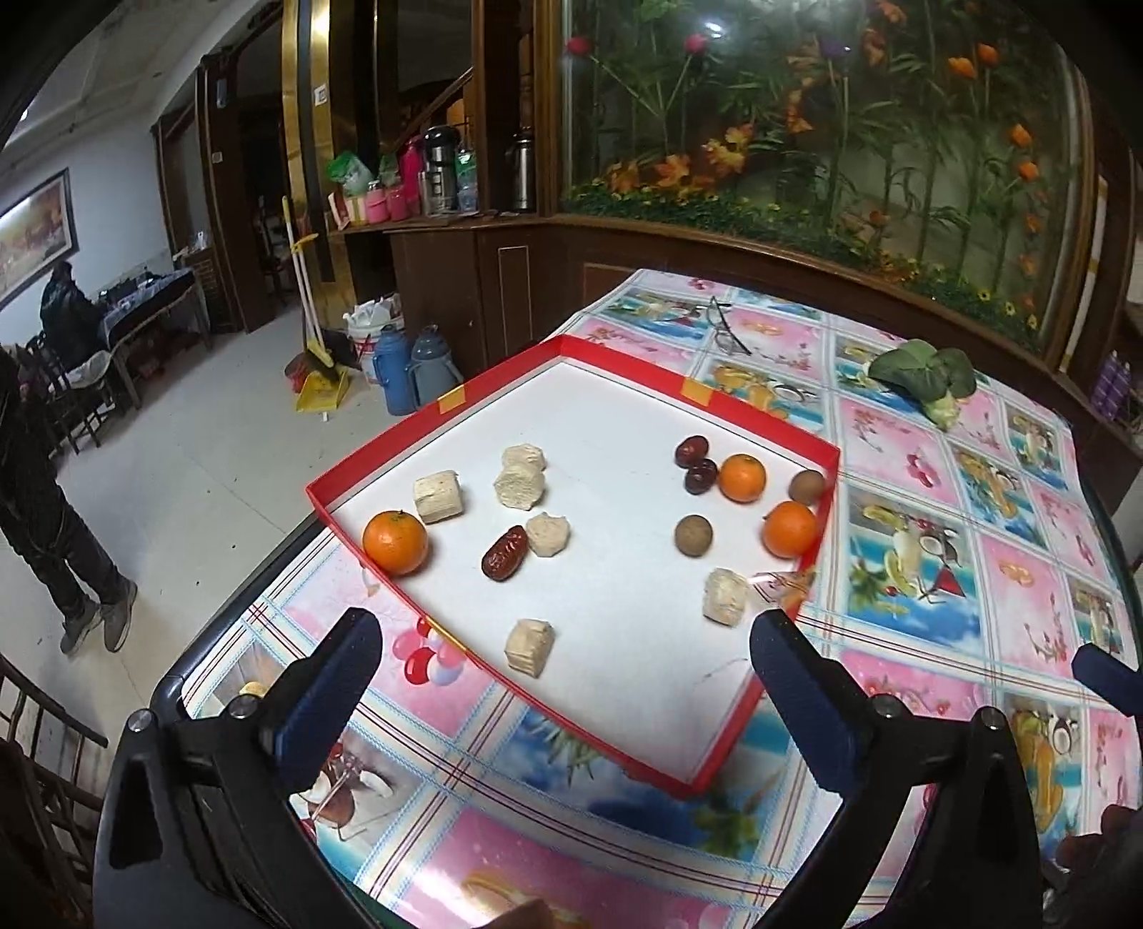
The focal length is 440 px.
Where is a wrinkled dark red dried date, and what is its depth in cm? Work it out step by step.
Position in the image: (501, 559)
Edges: (488, 576), (526, 532)
Size in pixels = √((526 − 488)² + (576 − 532)²) = 58 px
Real size ≈ 3.0 cm
Depth = focal length × real size ÷ size in pixels = 440 × 3.0 ÷ 58 = 22.8 cm
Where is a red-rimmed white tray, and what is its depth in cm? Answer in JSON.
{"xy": [656, 685], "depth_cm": 17.9}
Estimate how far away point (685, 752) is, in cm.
15.6
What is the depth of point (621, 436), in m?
0.308
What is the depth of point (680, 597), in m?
0.213
